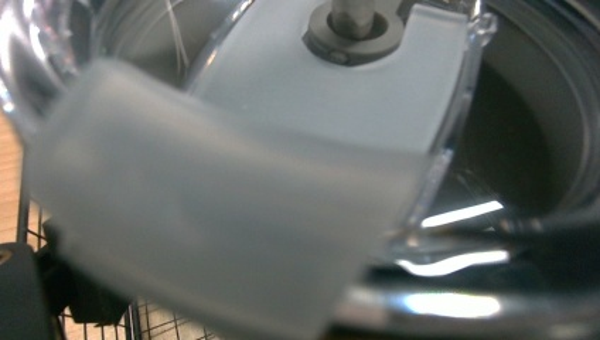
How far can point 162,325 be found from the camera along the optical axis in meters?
0.16

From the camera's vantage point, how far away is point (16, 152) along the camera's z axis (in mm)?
216
